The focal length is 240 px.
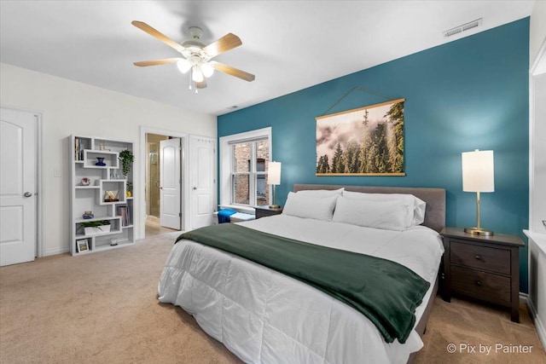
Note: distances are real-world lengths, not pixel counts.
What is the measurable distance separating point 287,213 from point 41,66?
3828mm

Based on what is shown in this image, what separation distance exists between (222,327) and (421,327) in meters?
1.30

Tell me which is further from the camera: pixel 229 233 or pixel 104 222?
pixel 104 222

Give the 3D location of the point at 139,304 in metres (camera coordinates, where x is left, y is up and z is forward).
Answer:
(1.21, -1.11, 2.19)

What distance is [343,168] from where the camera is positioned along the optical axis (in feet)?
11.4

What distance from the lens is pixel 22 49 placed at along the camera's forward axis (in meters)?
2.77

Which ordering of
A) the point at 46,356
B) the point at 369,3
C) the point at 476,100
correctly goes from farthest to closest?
the point at 476,100, the point at 369,3, the point at 46,356

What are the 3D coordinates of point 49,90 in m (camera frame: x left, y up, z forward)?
(3.24, 1.32, 3.48)

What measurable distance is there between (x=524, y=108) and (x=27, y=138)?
5778 millimetres

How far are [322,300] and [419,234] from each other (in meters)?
1.50

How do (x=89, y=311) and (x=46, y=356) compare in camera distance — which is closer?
(x=46, y=356)

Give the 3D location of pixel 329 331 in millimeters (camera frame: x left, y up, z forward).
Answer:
(-266, -701, 1131)

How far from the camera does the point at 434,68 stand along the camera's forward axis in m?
2.70

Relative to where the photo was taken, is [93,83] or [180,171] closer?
[93,83]

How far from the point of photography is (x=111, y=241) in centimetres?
406

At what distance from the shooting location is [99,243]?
398cm

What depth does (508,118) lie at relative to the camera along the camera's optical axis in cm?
229

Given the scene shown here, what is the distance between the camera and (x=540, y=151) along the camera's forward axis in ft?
6.56

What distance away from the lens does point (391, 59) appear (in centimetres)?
296

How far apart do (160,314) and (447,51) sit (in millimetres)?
3839

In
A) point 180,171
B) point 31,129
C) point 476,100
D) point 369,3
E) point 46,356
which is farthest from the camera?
point 180,171

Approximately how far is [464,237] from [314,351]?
1786 mm

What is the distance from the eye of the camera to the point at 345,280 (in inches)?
47.6
